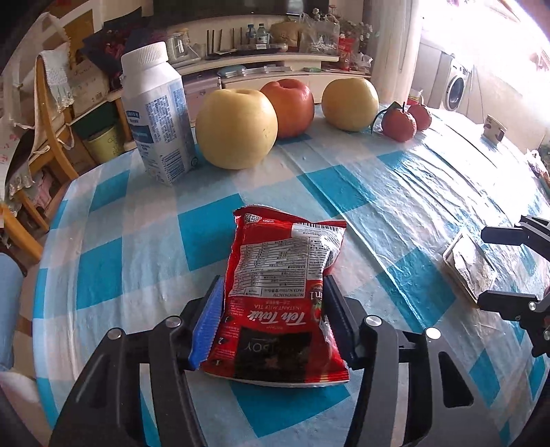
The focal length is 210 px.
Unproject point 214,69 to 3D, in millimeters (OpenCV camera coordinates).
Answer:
(-361, -922, 945)

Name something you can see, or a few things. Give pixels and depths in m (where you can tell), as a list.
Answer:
- red apple (290, 107): 0.198 m
- paper cup (494, 129)
- white bottle (158, 113): 0.132 m
- red instant milk tea packet (285, 248): 0.120 m
- blue-and-white checked tablecloth (138, 224): 0.156 m

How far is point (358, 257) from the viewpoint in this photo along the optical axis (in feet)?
0.46

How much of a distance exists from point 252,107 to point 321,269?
13.6cm

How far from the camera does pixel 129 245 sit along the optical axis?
0.14 metres

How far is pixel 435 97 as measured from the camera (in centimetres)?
142.2

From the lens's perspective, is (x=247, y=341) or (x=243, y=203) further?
(x=243, y=203)

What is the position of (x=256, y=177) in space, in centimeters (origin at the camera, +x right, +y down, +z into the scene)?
(-1.9, -4.6, 19.1)

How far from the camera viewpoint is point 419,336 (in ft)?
0.22

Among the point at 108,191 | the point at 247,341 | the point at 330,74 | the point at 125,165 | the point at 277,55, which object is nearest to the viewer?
the point at 247,341

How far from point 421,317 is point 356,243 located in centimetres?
7.3

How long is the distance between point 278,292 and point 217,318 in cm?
3.4

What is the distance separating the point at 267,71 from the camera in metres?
1.03

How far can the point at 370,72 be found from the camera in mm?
1226

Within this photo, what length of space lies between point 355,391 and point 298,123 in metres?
0.24

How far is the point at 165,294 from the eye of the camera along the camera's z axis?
0.12m

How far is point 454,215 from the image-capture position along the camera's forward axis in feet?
0.55
